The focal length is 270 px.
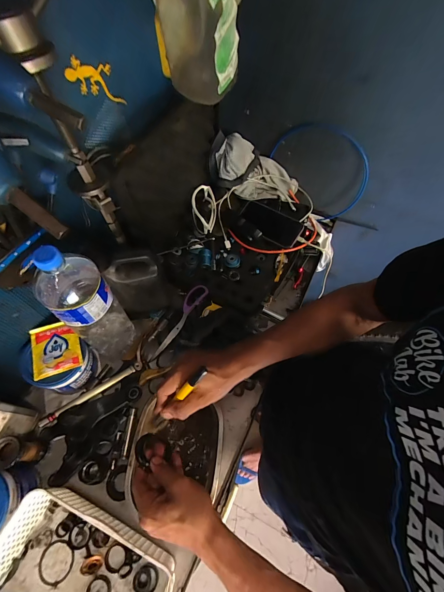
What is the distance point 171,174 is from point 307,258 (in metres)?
0.386

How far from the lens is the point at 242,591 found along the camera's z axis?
29.5 cm

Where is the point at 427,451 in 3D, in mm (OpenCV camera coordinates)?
(160, 121, 213)

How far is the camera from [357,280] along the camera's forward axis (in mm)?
878

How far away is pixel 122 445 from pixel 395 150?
2.559 feet

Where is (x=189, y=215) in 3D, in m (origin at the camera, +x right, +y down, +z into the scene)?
(-0.081, -0.199, 0.678)

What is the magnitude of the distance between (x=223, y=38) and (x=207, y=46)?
4.5 cm

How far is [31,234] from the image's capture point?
362 mm

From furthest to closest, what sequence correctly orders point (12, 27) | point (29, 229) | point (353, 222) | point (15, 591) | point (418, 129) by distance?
point (353, 222) > point (418, 129) > point (15, 591) > point (29, 229) > point (12, 27)

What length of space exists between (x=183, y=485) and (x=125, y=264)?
0.352m

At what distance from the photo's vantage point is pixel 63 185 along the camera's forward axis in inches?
16.08

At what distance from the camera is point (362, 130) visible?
1.836ft

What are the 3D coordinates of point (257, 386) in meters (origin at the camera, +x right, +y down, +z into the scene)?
(0.072, 0.184, 0.556)

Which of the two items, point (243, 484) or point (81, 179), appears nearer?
point (81, 179)

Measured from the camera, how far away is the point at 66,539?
0.434 m

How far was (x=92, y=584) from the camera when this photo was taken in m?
0.409

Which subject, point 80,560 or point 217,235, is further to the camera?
point 217,235

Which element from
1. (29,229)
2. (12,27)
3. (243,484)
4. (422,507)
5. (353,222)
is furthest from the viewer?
(243,484)

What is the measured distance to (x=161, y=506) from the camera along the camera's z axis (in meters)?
0.339

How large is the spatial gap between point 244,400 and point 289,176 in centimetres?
57.0

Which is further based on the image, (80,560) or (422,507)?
(80,560)

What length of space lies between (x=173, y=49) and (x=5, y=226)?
0.896 ft

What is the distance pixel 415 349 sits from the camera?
0.243m
